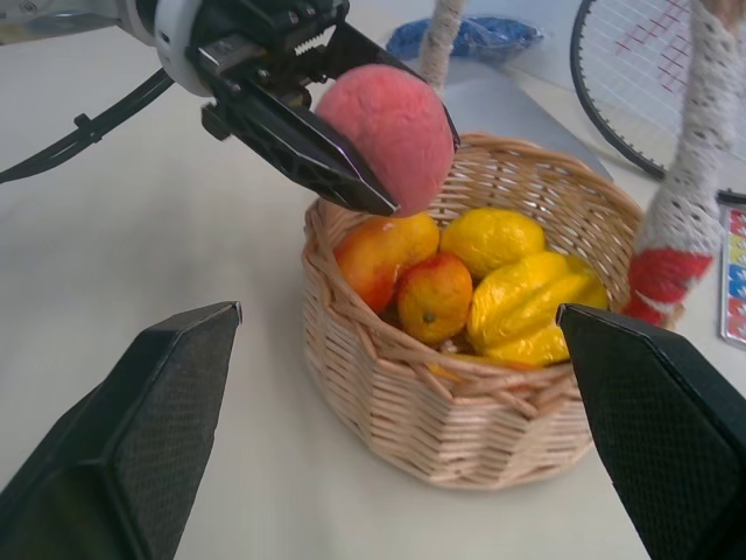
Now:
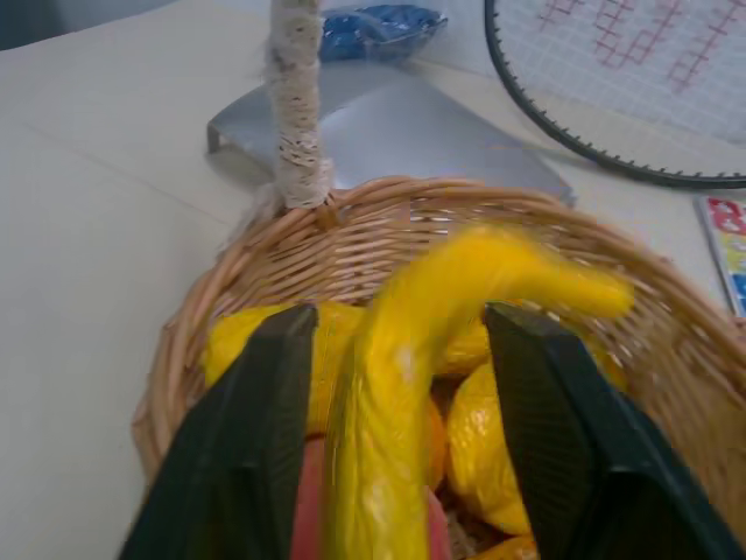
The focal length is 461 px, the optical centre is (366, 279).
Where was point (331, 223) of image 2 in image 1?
moved
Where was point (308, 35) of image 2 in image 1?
[446, 30]
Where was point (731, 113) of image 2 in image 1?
out of view
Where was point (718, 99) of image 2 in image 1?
out of view
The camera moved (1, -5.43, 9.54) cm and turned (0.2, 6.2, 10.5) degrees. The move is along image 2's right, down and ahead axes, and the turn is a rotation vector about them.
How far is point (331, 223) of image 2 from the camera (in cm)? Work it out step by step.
Match in image 1: it moved, so can't triangulate
Depth by eye ≈ 20.7 cm
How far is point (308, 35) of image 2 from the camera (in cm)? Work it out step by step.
Match in image 1: (446, 30)
Lens distortion: small
Corrected for the turn = (446, 30) rotated by (-0.2, -6.2, -10.5) degrees = (350, 28)
Parallax in x = 350 - 308 = 42 px
Pixels from centre = 350 - 366 = -16 px
Depth = (focal length * move right - pixels from centre * move ahead) / parallax = (461 * 1 - (-16) * 9.54) / 42 = (461 - (-152.64)) / 42 = 613.64 / 42 = 14.6 cm
